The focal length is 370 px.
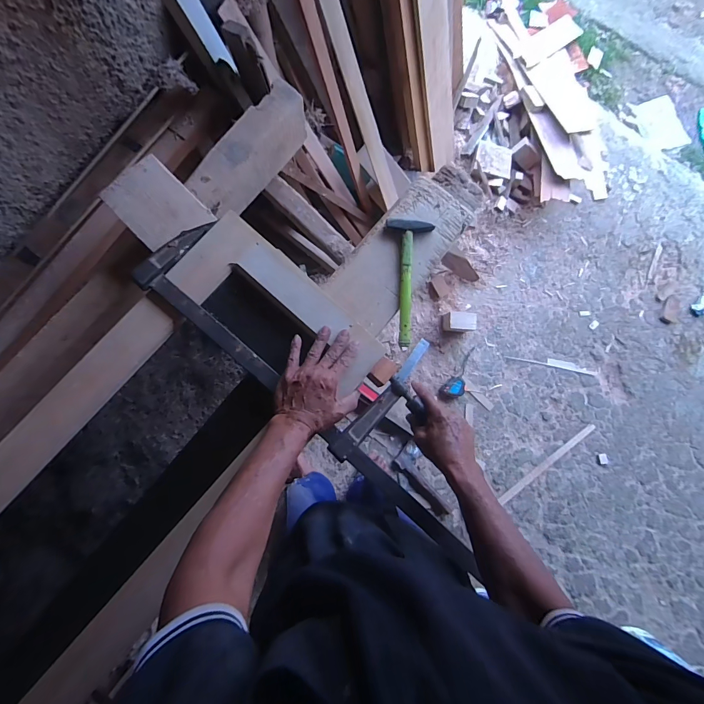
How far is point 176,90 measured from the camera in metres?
0.779

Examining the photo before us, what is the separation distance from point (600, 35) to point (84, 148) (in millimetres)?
2088

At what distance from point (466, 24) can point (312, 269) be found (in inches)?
52.36

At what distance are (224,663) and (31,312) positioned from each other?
30.59 inches

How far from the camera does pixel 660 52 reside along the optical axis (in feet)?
5.262

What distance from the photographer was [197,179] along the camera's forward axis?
0.683m

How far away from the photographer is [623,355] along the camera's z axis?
4.572 feet

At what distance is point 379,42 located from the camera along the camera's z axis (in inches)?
40.05

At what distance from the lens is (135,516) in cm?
61.7

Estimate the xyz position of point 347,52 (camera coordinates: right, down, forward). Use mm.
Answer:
(-9, -565, 691)

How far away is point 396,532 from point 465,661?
0.951ft

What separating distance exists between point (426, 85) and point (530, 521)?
1456mm

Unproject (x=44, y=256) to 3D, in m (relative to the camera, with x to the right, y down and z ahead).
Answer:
(-0.607, -0.189, 0.722)

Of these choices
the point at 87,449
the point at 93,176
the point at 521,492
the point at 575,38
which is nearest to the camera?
the point at 93,176

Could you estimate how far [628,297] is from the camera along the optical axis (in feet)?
4.640

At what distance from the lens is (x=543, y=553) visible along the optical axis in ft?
4.270

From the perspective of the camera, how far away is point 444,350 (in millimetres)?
1372

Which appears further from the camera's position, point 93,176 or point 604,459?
point 604,459

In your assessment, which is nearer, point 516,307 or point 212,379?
point 212,379

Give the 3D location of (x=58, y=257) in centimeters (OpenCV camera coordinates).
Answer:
(-58.5, -18.8, 73.0)

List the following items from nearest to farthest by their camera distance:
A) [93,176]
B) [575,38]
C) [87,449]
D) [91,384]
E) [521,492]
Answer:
[91,384]
[93,176]
[87,449]
[521,492]
[575,38]

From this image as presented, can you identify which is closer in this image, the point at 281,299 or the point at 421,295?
the point at 281,299

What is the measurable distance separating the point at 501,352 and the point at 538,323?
0.608ft
